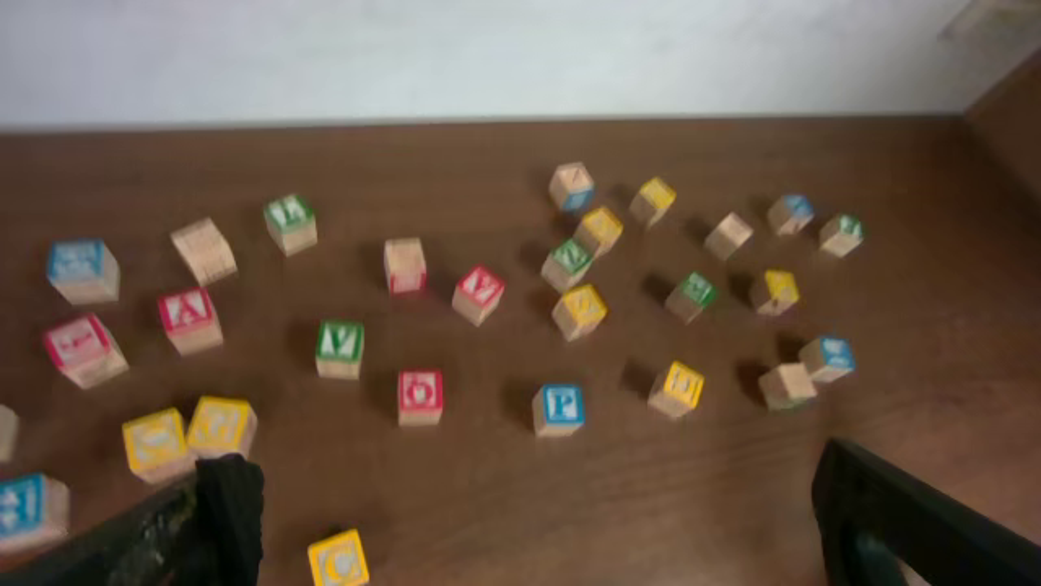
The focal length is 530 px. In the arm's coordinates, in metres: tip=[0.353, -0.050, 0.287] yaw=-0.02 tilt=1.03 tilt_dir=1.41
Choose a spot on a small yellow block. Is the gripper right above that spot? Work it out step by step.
Small yellow block: at (327, 560)
Spot straight below the gripper: (413, 582)
Error right in the image ≈ -0.054 m
Error up in the image ≈ 0.009 m
Image right, in the arm's axes = (cos(yaw), sin(yaw)) = (cos(-0.02), sin(-0.02)) = (1.000, -0.020)
Image up, in the arm's axes = (-sin(yaw), cos(yaw)) = (0.020, 1.000)
Move = error right · image right + error up · image up = -0.054 · (1.000, -0.020) + 0.009 · (0.020, 1.000) = (-0.054, 0.010) m
New position = tip + move = (0.353, -0.050) + (-0.054, 0.010) = (0.299, -0.040) m
Distance to move = √((-0.054)² + 0.010²) = 0.055 m
Lined up (within 0.02 m)? 0.055 ≥ 0.02, so no
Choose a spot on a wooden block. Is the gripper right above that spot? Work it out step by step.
Wooden block: at (85, 352)
Spot straight below the gripper: (413, 582)
Error right in the image ≈ -0.230 m
Error up in the image ≈ 0.126 m
Image right, in the arm's axes = (cos(yaw), sin(yaw)) = (cos(-0.02), sin(-0.02)) = (1.000, -0.020)
Image up, in the arm's axes = (-sin(yaw), cos(yaw)) = (0.020, 1.000)
Move = error right · image right + error up · image up = -0.230 · (1.000, -0.020) + 0.126 · (0.020, 1.000) = (-0.227, 0.131) m
New position = tip + move = (0.353, -0.050) + (-0.227, 0.131) = (0.126, 0.081) m
Distance to move = √((-0.227)² + 0.131²) = 0.262 m
Lined up (within 0.02 m)? 0.262 ≥ 0.02, so no
